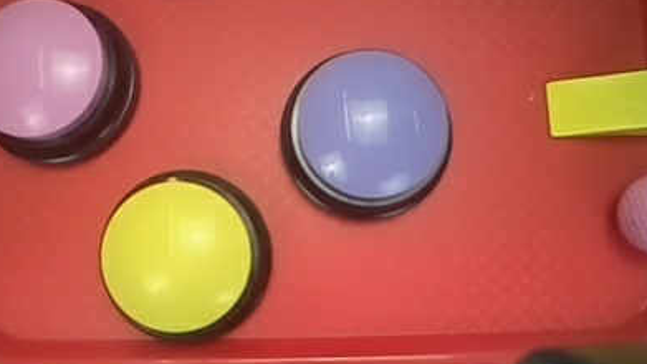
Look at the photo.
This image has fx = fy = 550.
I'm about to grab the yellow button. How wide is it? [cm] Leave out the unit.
7.1

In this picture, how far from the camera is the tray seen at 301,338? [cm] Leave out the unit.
28.5

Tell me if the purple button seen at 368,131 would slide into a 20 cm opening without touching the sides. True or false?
true

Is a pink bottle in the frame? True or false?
false

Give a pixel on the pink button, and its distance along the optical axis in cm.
40,75, 25.8 cm

